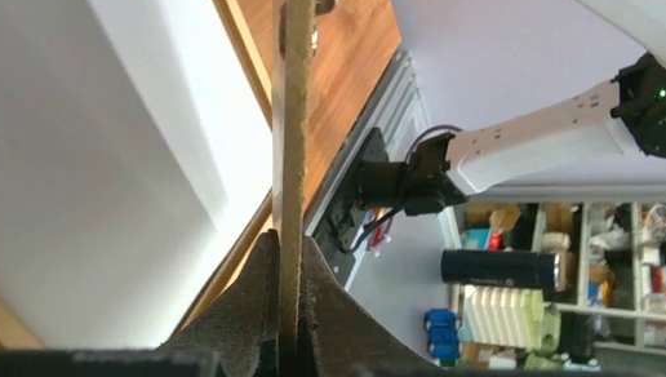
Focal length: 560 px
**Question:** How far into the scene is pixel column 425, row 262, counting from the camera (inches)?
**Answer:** 40.1 in

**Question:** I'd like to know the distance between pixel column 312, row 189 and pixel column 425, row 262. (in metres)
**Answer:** 0.425 m

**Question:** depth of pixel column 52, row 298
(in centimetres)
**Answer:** 35.1 cm

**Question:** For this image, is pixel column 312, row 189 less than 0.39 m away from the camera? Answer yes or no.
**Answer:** No

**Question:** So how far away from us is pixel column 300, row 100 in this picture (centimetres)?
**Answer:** 7.9 cm

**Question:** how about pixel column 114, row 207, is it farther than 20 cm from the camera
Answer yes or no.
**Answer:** Yes

